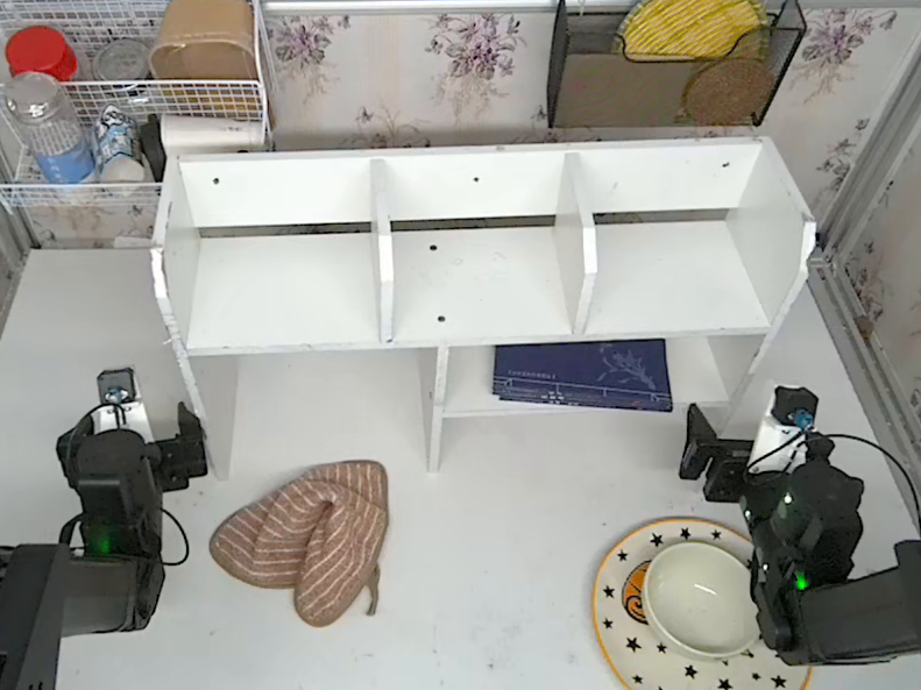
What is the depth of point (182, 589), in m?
0.899
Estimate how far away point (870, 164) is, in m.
1.156
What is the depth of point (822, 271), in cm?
123.9
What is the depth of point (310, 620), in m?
0.874
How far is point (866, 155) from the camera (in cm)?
116.0
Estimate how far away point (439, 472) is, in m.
0.990
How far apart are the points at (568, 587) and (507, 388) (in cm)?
22.1
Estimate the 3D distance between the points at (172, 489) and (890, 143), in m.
1.001
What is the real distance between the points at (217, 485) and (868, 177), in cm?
95.9
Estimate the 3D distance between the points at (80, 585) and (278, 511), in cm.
31.9
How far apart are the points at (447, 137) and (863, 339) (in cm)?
63.7
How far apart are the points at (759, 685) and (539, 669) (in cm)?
21.3
